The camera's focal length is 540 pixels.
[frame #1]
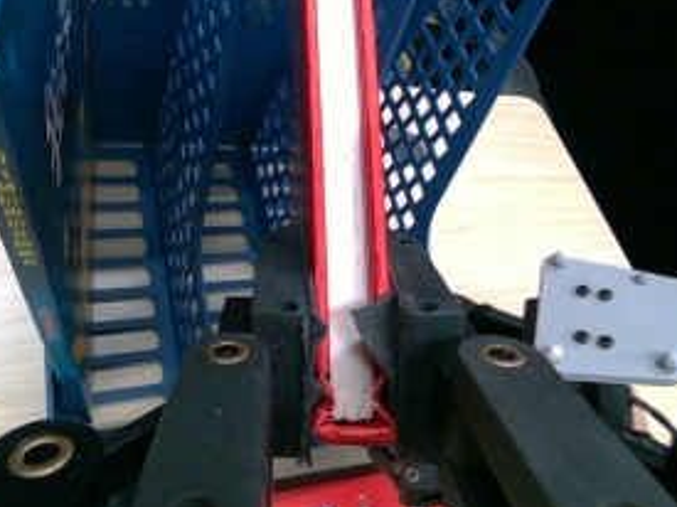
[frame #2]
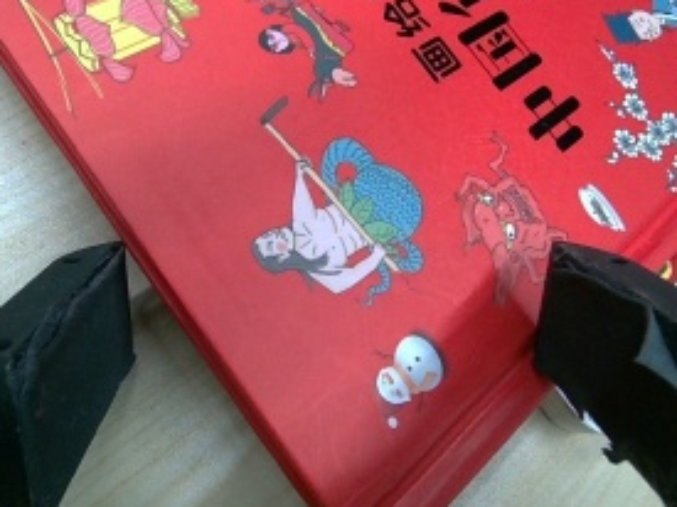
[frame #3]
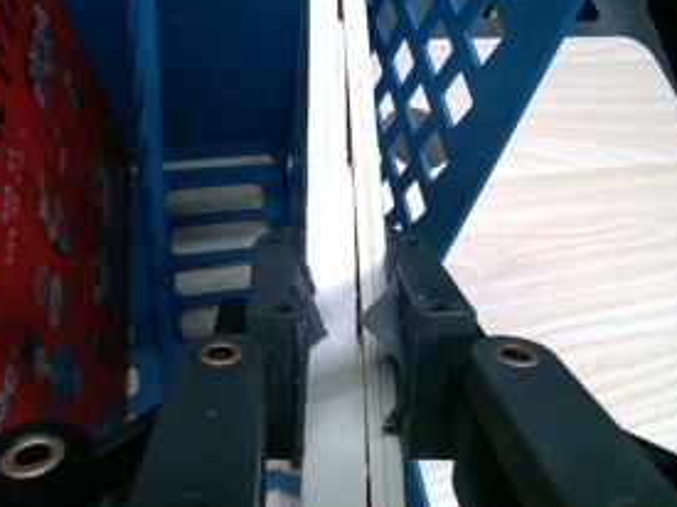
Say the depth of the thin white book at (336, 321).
9.1 cm
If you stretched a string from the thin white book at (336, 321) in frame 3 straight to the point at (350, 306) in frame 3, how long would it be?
0.4 cm
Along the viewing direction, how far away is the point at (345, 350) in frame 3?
8.9 cm
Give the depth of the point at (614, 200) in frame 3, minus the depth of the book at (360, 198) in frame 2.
30.4 cm
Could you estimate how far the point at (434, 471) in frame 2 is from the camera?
8.3 cm
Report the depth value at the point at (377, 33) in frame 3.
18.8 cm
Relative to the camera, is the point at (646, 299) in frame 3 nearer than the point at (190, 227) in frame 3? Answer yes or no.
No
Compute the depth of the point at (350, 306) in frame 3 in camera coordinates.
9.3 cm
